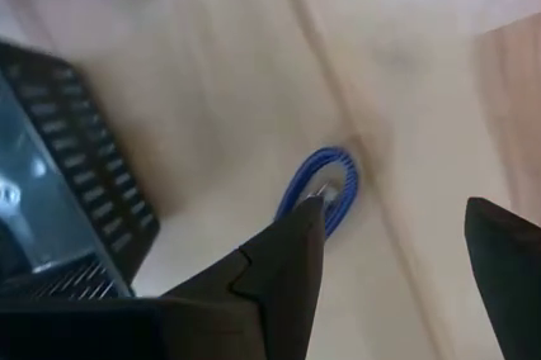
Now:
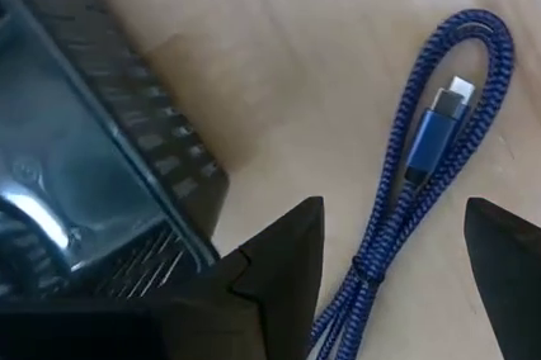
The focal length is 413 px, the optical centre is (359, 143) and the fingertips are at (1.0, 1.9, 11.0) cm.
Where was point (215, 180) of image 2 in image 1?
[148, 230]
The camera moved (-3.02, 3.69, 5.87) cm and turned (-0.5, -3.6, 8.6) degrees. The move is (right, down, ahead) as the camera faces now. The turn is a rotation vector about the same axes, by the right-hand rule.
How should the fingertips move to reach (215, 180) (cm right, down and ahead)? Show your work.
Match in image 1: (148, 230)
Lens distortion: small
With the camera's turn undone = (148, 230) rotated by (0.5, 3.6, -8.6) degrees = (194, 252)
Parallax in y = 252 - 180 = 72 px
Pixels from centre = 252 - 143 = 109 px
Depth = (focal length * move down - pixels from centre * move ahead) / parallax = (413 * 3.69 - 109 * 5.87) / 72 = (1523.97 - 639.83) / 72 = 884.14 / 72 = 12.3 cm
Right of the camera = (x - centre x) * depth / focal length = (215 - 359) * 12.3 / 413 = -4.3 cm
Down from the camera = (y - centre y) * depth / focal length = (180 - 143) * 12.3 / 413 = 1.1 cm
From the fingertips = (right, down, depth) - fingertips = (-4.3, 1.1, 12.3) - (1.0, 1.9, 11.0) = (-5.3, -0.8, 1.3) cm
Between the fingers? no
